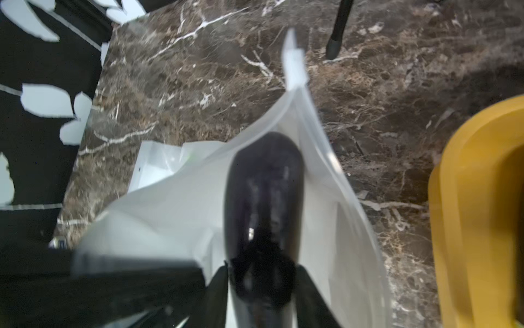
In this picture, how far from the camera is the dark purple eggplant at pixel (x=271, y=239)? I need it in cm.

Approximately 7.6cm.

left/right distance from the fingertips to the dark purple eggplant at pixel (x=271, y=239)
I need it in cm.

About 0.5cm right, I think.

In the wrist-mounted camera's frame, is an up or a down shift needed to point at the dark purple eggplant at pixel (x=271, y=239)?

I'd say up.

